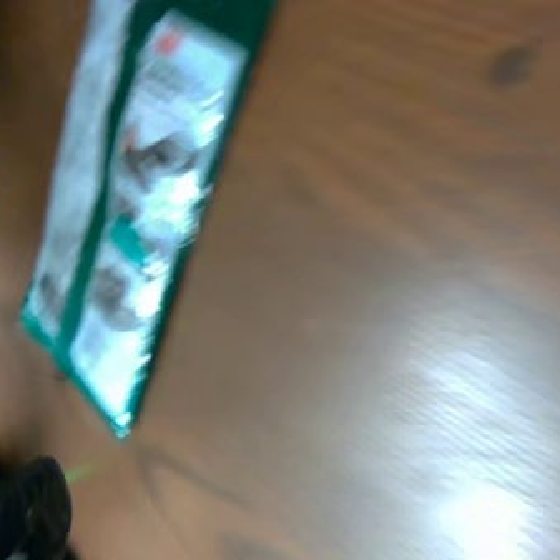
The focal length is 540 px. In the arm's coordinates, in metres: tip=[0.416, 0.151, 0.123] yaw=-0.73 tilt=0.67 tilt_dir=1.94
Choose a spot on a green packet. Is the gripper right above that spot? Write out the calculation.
Green packet: pixel (170, 49)
Where the gripper would land: (531, 349)
Offset right in the image ≈ -0.184 m
Offset up in the image ≈ 0.136 m
Image right, in the arm's axes = (cos(yaw), sin(yaw)) = (cos(-0.73), sin(-0.73)) = (0.745, -0.667)
Image up, in the arm's axes = (-sin(yaw), cos(yaw)) = (0.667, 0.745)
Move = offset right × image right + offset up × image up = -0.184 × (0.745, -0.667) + 0.136 × (0.667, 0.745) = (-0.046, 0.224) m
Target = tip + move = (0.416, 0.151) + (-0.046, 0.224) = (0.370, 0.375) m
Length of the move = √((-0.046)² + 0.224²) = 0.229 m
Lined up (within 0.02 m)? 0.229 ≥ 0.02, so no
